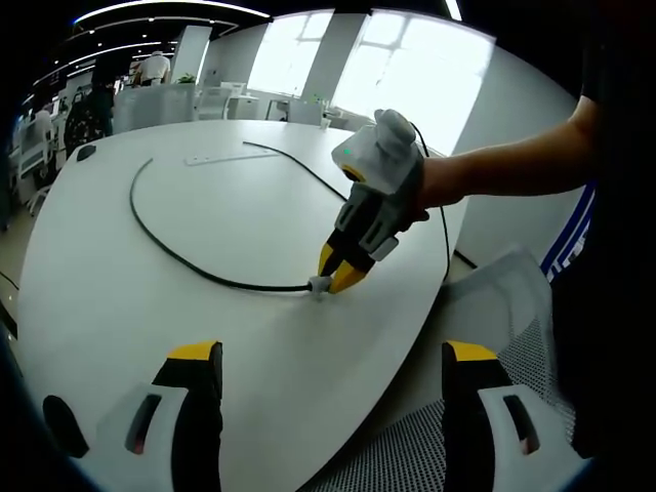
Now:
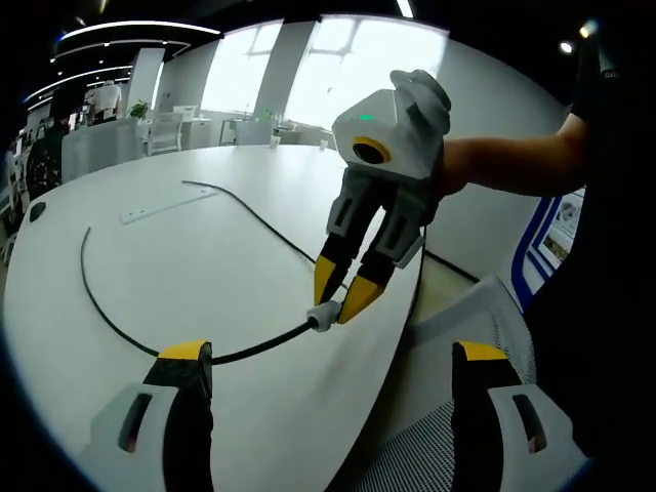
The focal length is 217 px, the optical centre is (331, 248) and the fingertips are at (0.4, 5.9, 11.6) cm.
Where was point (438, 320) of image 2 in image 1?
[470, 280]
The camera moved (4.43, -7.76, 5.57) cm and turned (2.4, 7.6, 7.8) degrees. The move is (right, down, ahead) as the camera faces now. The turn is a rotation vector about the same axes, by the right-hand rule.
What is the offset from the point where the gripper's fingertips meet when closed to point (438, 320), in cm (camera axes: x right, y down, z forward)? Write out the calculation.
Same point in image 1: (470, 280)
Lens distortion: too large to triangulate
Depth: about 31.3 cm
Right of the camera: about 17.6 cm
Down from the camera: about 11.9 cm
Offset = (right, down, depth) - fingertips = (17.6, 11.9, 31.3) - (0.4, 5.9, 11.6) = (17.2, 6.0, 19.7) cm
Between the fingers? no
